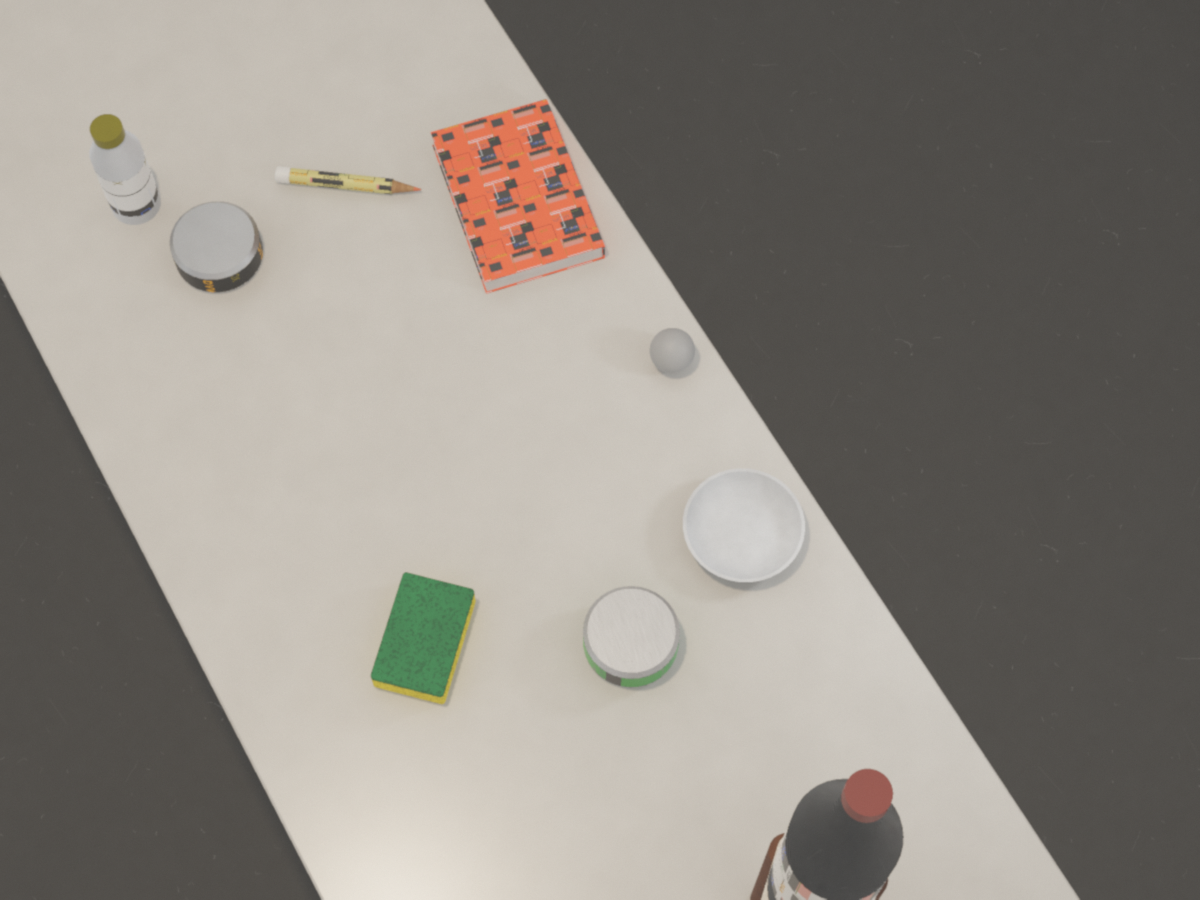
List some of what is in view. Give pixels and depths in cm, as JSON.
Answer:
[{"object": "bottle", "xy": [123, 171], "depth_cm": 187.9}, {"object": "marker", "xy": [341, 181], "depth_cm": 197.0}]

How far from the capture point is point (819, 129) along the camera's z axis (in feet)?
9.137

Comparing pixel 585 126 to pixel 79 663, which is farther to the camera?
pixel 585 126

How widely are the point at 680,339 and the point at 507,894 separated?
0.528 m

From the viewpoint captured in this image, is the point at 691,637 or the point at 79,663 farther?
the point at 79,663

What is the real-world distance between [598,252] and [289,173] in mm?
313

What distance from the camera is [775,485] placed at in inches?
72.42

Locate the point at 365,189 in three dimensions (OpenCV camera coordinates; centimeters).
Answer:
(-22.8, -25.4, 197.2)

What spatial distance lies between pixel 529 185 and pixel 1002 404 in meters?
0.908

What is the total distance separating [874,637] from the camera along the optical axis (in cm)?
180.2

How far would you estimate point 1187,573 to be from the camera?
2.529 metres

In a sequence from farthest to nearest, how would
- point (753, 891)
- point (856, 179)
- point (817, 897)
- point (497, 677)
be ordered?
point (856, 179), point (497, 677), point (753, 891), point (817, 897)

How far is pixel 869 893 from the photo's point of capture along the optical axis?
4.465ft

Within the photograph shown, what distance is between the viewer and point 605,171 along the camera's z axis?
2756 millimetres

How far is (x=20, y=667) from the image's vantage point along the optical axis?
2470mm

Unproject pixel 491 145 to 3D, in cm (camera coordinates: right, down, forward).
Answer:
(-10.6, -29.7, 197.6)

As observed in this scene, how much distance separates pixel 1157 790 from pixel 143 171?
4.538 feet

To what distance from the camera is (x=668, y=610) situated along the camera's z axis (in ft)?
5.821
